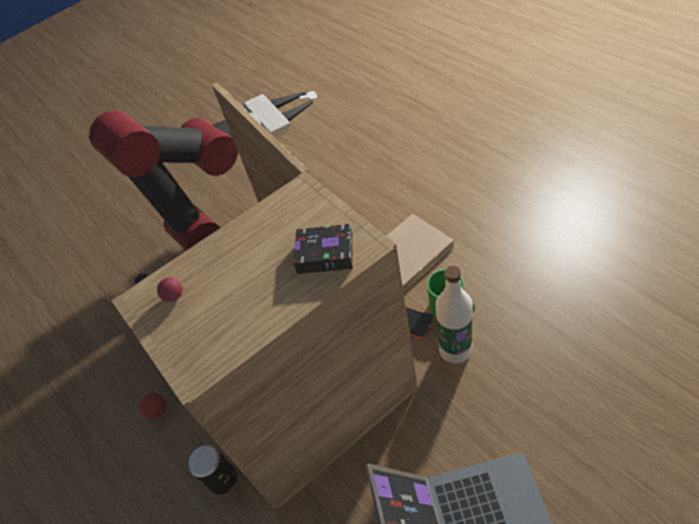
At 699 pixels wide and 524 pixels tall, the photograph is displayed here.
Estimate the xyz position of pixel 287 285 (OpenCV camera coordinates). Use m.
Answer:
(-0.097, 0.037, 0.939)

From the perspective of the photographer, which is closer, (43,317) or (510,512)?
(510,512)

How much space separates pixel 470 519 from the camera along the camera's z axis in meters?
1.154

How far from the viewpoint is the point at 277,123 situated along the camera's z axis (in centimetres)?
153.6

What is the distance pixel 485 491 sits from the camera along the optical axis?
118.1 centimetres

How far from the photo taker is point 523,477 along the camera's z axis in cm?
118.7

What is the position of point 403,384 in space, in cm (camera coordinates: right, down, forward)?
(11.6, 26.4, 128.6)

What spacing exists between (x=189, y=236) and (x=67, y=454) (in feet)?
1.910

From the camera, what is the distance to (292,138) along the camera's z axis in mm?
1960

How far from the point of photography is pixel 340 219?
1.007 m

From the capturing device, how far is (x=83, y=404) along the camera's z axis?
4.798 feet

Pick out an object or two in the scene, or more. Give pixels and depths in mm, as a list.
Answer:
- ball [169, 289]: 926 mm
- can [212, 469]: 1183 mm
- bottle [454, 319]: 1229 mm
- box [323, 249]: 935 mm

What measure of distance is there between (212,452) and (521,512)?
2.019 ft

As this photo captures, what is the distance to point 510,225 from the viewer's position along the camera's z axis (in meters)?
1.596

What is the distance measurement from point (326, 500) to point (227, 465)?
21.5cm

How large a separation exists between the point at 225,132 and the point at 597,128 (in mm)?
1082

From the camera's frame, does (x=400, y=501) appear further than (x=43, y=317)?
No

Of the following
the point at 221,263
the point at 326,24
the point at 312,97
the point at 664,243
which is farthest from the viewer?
the point at 326,24
